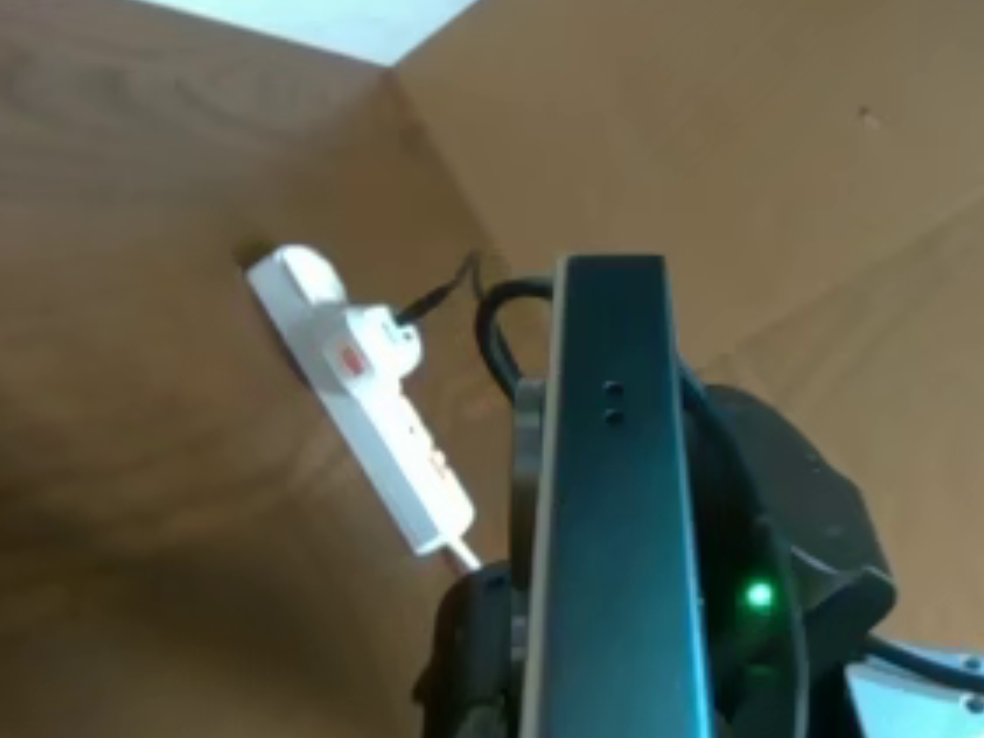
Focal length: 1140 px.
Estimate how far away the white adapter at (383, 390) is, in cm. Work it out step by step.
True size ≈ 21.0 cm
Opposite edges: (292, 245), (468, 526)
Size in pixels = √((468 - 292)² + (526 - 245)²) = 332 px
Depth = focal length · true size / size in pixels = 1140 · 21.0 / 332 = 72.1 cm
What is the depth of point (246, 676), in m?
0.527
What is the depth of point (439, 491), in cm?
72.0
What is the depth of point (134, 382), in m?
0.566
